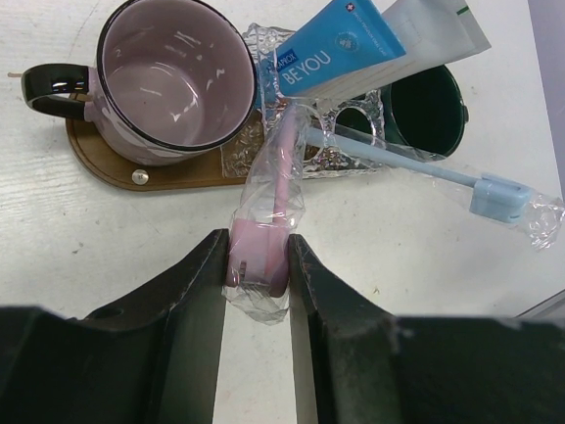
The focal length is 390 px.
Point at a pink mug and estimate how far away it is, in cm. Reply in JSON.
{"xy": [170, 85], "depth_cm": 28.6}
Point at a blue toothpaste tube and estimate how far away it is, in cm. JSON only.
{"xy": [347, 38], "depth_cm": 20.6}
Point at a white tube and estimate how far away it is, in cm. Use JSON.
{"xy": [432, 21], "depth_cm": 20.5}
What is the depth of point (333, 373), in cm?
5.1
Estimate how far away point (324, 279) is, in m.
0.095
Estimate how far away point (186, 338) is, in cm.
7.7
